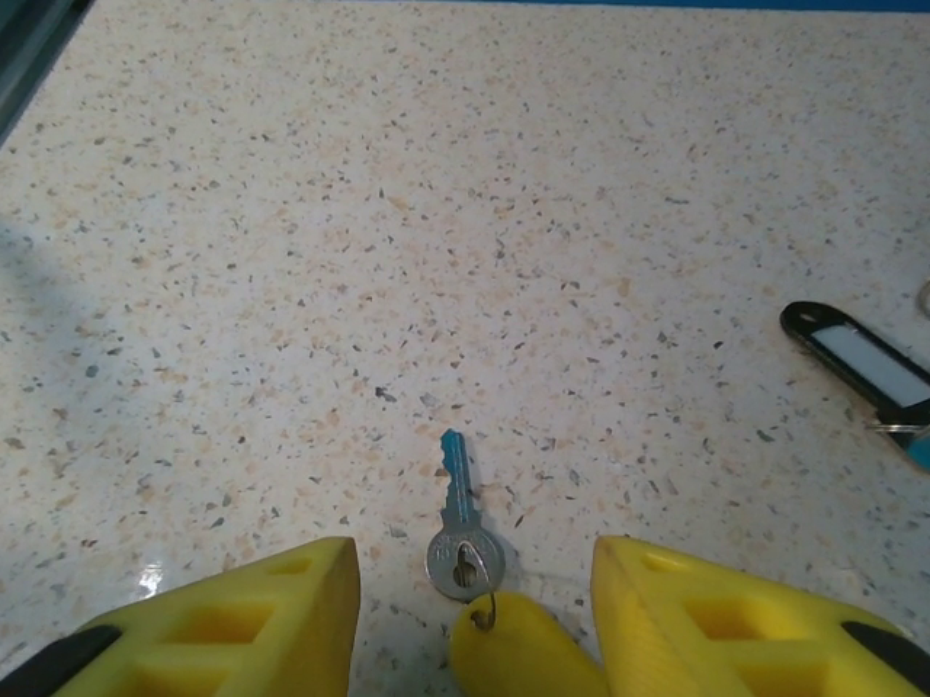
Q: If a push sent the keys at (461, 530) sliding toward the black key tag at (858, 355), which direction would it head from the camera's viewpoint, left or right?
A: Right
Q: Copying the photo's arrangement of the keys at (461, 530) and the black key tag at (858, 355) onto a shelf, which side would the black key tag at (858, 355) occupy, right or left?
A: Right
